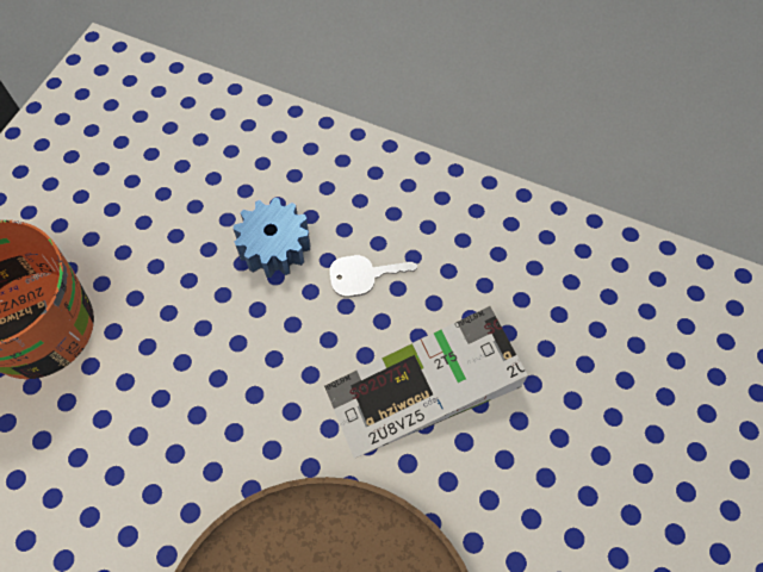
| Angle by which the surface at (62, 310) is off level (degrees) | 87 |
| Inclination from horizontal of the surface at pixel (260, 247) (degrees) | 0 |
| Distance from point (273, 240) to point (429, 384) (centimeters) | 12.7 |
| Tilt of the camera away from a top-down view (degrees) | 26 |
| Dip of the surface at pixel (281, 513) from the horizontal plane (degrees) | 20 |
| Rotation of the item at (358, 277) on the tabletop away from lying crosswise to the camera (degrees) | 10 |
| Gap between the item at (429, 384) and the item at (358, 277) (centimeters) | 4.4 |
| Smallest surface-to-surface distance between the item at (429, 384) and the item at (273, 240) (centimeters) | 7.5 |
